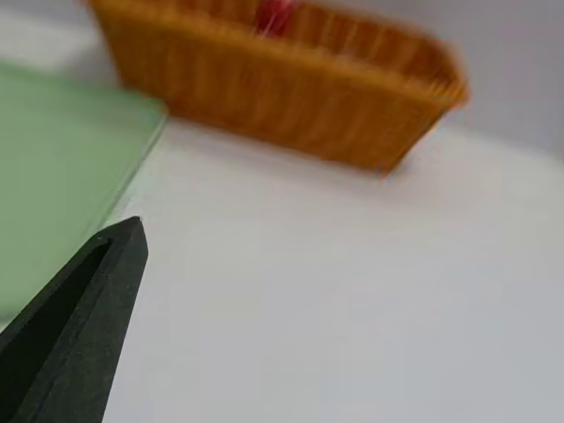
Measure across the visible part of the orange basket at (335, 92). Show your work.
Real size ≈ 25.0 cm
Edge pixels: (94, 15), (442, 114)
Size in the image = √((442 − 94)² + (114 − 15)²) = 362 px
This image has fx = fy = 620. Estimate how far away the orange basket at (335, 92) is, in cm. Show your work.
Distance = focal length × real size ÷ size in the image = 620 × 25.0 ÷ 362 = 42.8 cm
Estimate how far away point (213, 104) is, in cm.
46.5
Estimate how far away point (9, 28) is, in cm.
53.4
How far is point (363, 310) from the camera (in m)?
0.338
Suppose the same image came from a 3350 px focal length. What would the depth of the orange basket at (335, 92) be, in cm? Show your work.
Distance = focal length × real size ÷ size in the image = 3350 × 25.0 ÷ 362 = 231.4 cm
